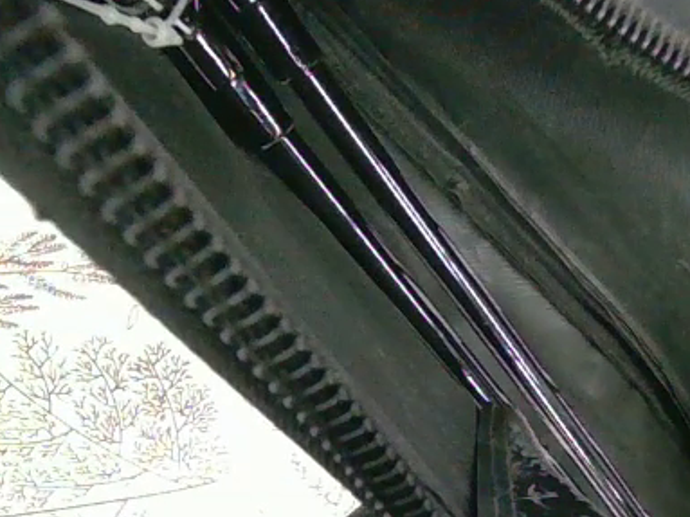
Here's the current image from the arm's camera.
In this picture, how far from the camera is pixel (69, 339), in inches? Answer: Approximately 9.4 inches
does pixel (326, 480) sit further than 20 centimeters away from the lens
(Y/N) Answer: Y
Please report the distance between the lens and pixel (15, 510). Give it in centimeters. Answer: Approximately 23.4 centimeters
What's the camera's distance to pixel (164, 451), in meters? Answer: Approximately 0.241 meters
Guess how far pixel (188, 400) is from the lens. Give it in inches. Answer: Approximately 9.6 inches
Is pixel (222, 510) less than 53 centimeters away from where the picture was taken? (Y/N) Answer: Y
